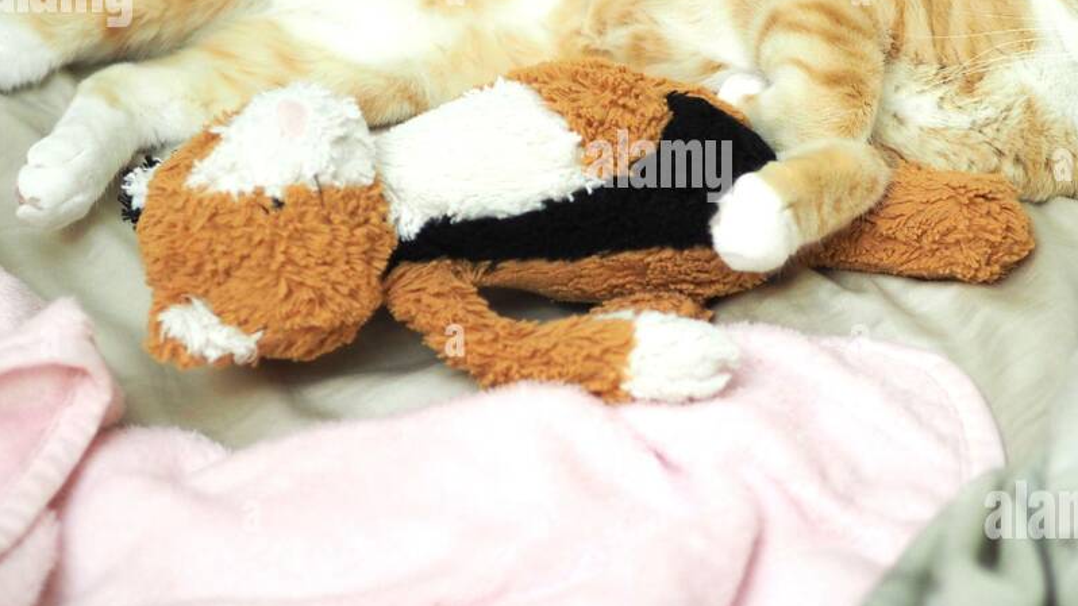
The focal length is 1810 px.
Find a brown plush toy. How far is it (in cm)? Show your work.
Pixel: (503, 223)
Edges: (138, 230), (1030, 223)
Size in the image = √((1030 − 138)² + (230 − 223)²) = 892 px
True size ≈ 30.2 cm
Distance = focal length × true size ÷ size in the image = 1810 × 30.2 ÷ 892 = 61.3 cm
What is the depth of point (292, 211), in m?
0.583
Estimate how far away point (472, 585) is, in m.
0.526
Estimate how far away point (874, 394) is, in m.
0.604
